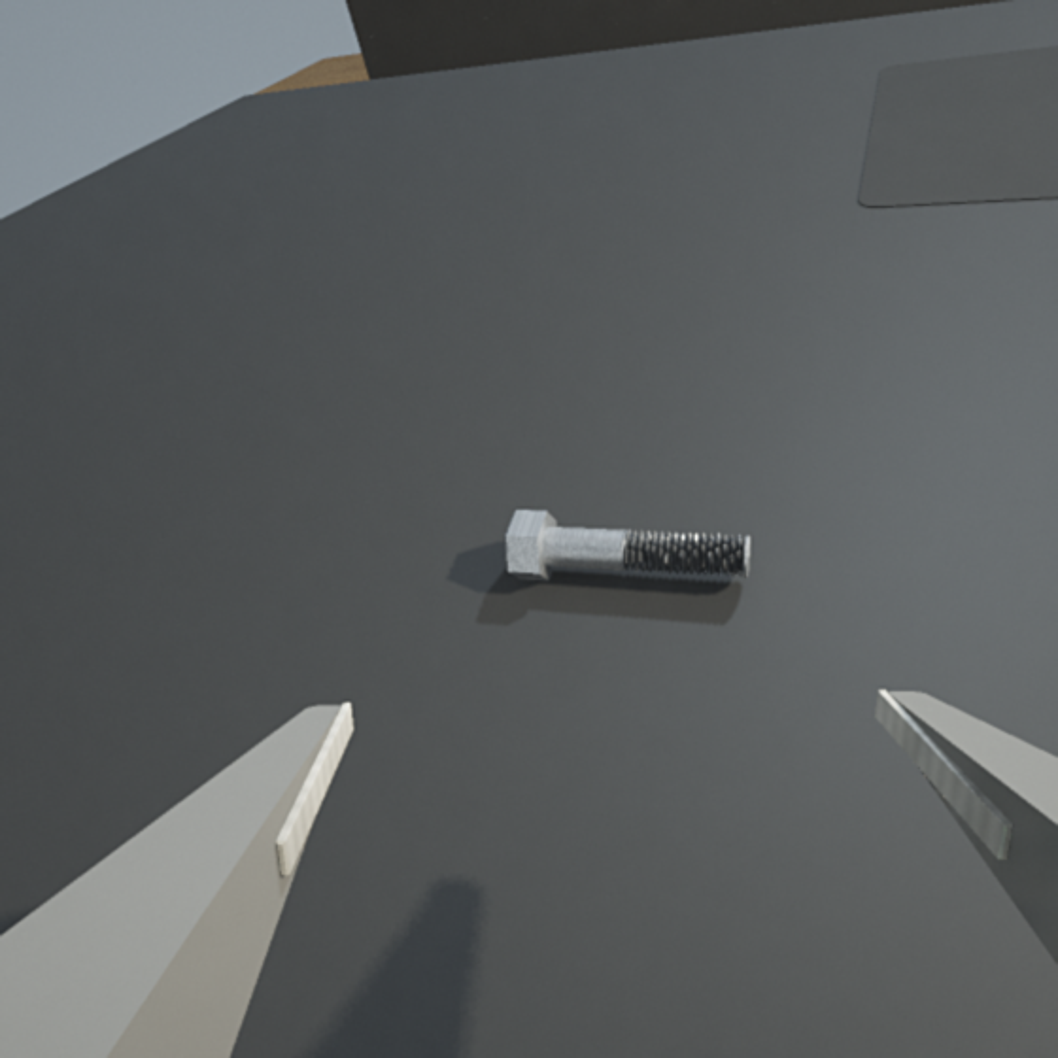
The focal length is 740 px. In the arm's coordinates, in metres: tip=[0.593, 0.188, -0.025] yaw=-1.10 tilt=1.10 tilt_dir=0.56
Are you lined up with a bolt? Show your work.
Bolt: pixel (614, 548)
Going straight down, the gripper lands at: (655, 902)
Error right in the picture ≈ 0.002 m
Error up in the picture ≈ 0.089 m
Picture right, in the arm's axes = (cos(yaw), sin(yaw)) = (cos(-1.10), sin(-1.10)) = (0.454, -0.891)
Picture up, in the arm's axes = (-sin(yaw), cos(yaw)) = (0.891, 0.454)
Move = error right * picture right + error up * picture up = 0.002 * (0.454, -0.891) + 0.089 * (0.891, 0.454) = (0.080, 0.039) m
Goal = tip + move = (0.593, 0.188) + (0.080, 0.039) = (0.673, 0.227) m
Length of the move = sqrt(0.080^2 + 0.039^2) = 0.089 m
Lined up (within 0.02 m)? 0.089 >= 0.02, so no
